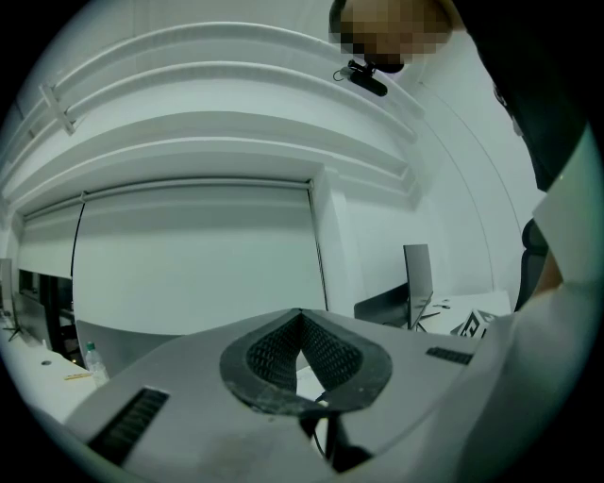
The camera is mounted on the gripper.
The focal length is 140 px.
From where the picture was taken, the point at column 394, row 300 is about 654 mm away.
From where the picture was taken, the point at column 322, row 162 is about 799 mm away.
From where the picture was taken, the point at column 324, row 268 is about 843 mm away.
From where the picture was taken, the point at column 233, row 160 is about 659 mm away.
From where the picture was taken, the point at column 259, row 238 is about 758 mm away.
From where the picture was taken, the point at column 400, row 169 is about 1172 mm away.
